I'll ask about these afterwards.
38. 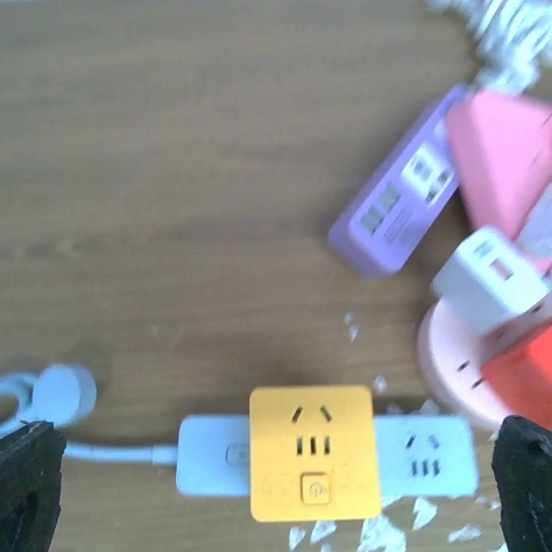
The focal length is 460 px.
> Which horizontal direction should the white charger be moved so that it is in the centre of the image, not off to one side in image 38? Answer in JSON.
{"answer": "left"}
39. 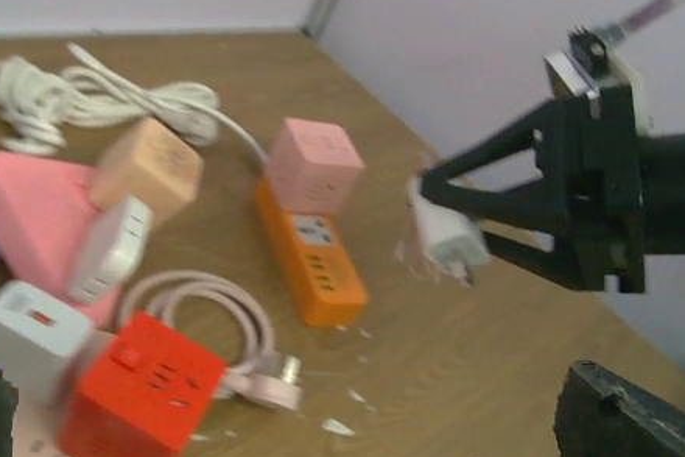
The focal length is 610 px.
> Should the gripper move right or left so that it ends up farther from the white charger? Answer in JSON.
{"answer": "right"}
